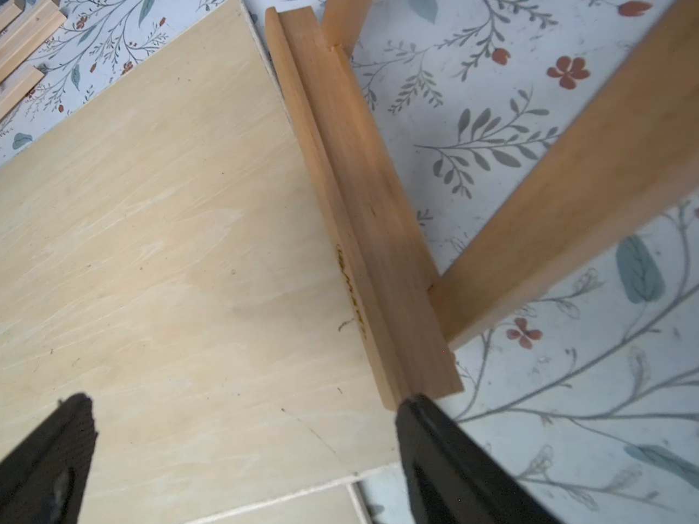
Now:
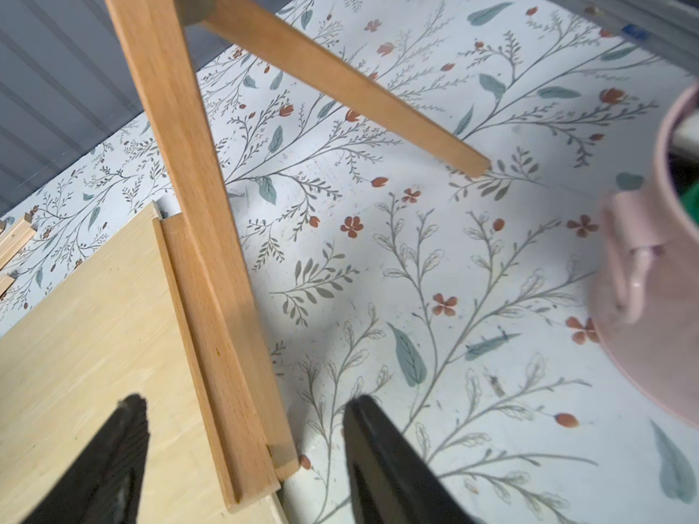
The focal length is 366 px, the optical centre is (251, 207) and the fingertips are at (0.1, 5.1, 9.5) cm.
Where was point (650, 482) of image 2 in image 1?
out of view
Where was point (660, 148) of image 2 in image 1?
out of view
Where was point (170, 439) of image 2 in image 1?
[267, 295]
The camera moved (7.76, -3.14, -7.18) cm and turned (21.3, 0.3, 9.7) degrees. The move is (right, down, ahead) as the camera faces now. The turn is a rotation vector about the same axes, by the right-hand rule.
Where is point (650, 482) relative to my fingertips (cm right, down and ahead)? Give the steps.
Same point in image 1: out of view, so can't triangulate
Depth by eye ≈ 15.0 cm
Right of the camera ≈ 16.4 cm
Down from the camera ≈ 10.6 cm
From the fingertips = (right, down, depth) − fingertips = (16.4, 10.6, 15.0) − (0.1, 5.1, 9.5) = (16.3, 5.5, 5.5) cm
Between the fingers? no
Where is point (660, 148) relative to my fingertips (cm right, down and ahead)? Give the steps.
Same point in image 1: out of view, so can't triangulate
Depth by eye ≈ 10.8 cm
Right of the camera = (x − centre x) × depth / focal length = (660 − 251) × 10.8 / 366 = 12.1 cm
Down from the camera = (y − centre y) × depth / focal length = (148 − 207) × 10.8 / 366 = -1.7 cm
From the fingertips = (right, down, depth) − fingertips = (12.1, -1.7, 10.8) − (0.1, 5.1, 9.5) = (12.0, -6.8, 1.3) cm
Between the fingers? no
